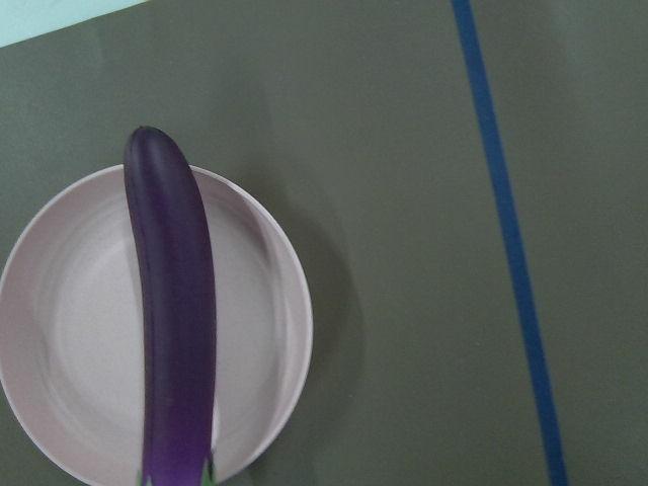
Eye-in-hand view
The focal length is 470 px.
[request] Tell me the distance between the point at 618,334 and the point at 492,200. [m]
[reply] 0.107
[request] how far away is the point at 492,200 from the camera in this shot
[m]
[reply] 0.286
[request] Which is closer: the point at 618,334, the point at 2,44?
[reply] point at 618,334
[request] what depth is the point at 642,403 at
[m]
[reply] 0.275
[request] I want to know how far the point at 481,81 is from the camera. [m]
[reply] 0.288
[request] How far away does the point at 260,282 sit from the point where this was shot? [m]
[reply] 0.294
[request] Quick one: depth of the point at 280,57? [m]
[reply] 0.304
